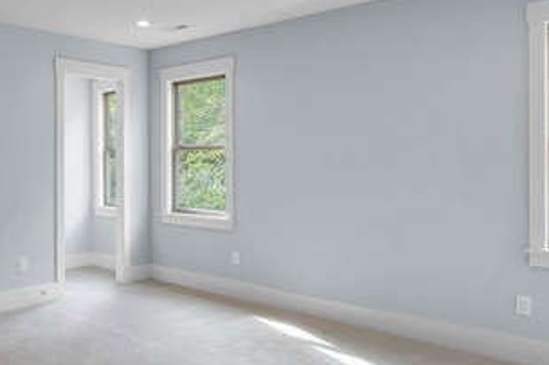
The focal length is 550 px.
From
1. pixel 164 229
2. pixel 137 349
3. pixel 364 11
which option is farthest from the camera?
pixel 164 229

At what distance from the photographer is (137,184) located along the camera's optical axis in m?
6.03

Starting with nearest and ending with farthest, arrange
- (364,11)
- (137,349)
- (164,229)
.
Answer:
(137,349), (364,11), (164,229)

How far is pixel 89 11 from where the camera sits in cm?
433

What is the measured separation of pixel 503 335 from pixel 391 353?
29.3 inches

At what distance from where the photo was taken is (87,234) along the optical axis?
6.89 metres

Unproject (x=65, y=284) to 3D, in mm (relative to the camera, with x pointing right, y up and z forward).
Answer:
(-2237, -1096, 5585)

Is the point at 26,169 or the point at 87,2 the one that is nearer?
the point at 87,2

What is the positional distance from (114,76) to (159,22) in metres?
1.15

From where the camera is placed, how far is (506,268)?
4.09 m

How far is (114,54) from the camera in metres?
5.67

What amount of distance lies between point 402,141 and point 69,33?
3236 mm

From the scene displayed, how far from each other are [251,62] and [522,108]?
2.39 metres

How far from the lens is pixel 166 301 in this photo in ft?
17.1

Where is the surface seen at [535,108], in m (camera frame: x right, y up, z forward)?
(1.66, 0.49, 3.90)

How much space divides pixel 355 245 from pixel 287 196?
2.55ft

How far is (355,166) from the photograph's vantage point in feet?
15.5

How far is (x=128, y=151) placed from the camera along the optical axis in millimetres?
5898

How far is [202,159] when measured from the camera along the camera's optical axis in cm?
586

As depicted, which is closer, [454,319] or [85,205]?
[454,319]

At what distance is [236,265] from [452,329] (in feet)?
6.77

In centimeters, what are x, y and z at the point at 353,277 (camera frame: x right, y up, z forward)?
(62, -79, 477)
